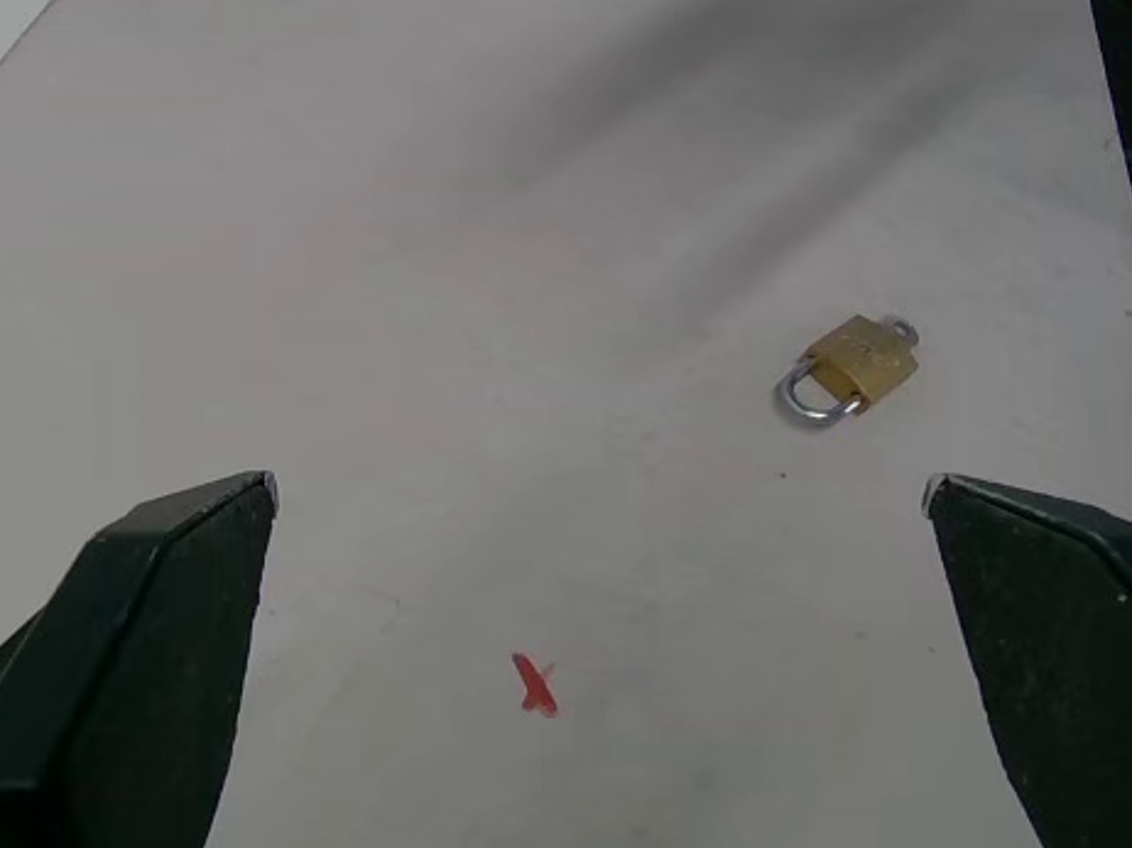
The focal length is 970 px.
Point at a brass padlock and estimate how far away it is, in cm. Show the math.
Position in the image: (863, 359)
Edge pixels: (826, 337), (873, 400)
Apparent span = √((873 − 826)² + (400 − 337)²) = 79 px
True span ≈ 2.2 cm
Depth = focal length × true span ÷ apparent span = 970 × 2.2 ÷ 79 = 27.0 cm
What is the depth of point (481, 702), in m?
0.199
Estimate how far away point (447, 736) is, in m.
0.194
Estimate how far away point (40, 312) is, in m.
0.244
